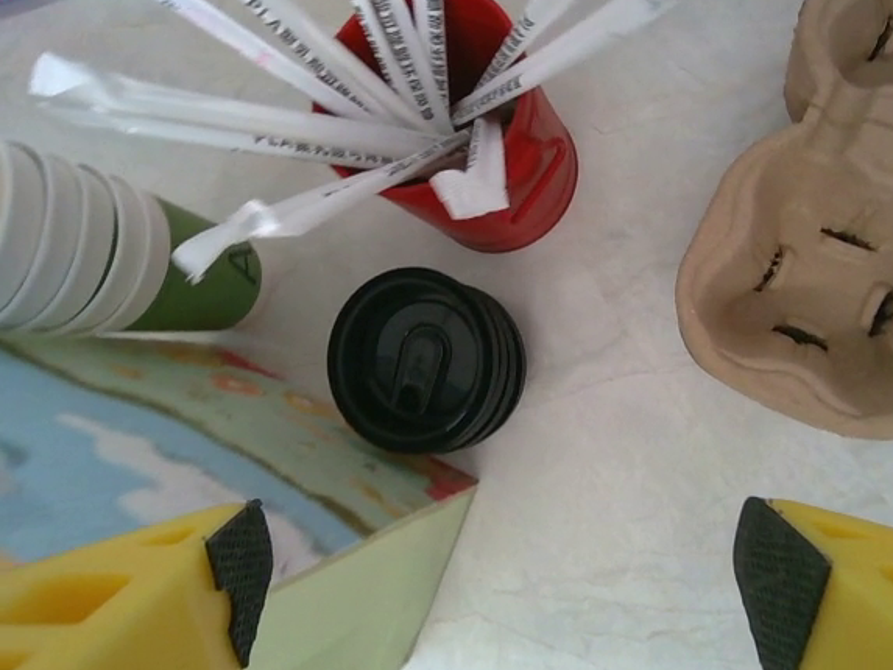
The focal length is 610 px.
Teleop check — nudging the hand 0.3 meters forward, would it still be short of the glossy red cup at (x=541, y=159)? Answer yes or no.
No.
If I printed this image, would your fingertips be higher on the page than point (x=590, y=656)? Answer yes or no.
Yes.
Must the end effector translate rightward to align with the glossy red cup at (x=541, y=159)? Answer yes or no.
Yes.
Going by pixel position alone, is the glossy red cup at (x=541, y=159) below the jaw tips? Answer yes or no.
No.
